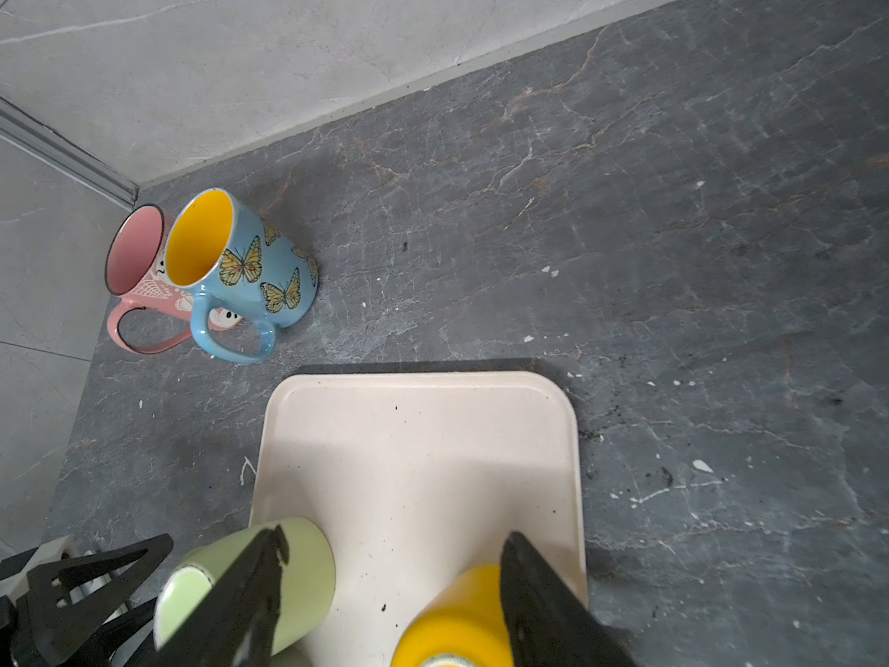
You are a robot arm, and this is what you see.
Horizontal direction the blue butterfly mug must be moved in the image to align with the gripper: right.
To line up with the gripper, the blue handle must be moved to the right in this image.
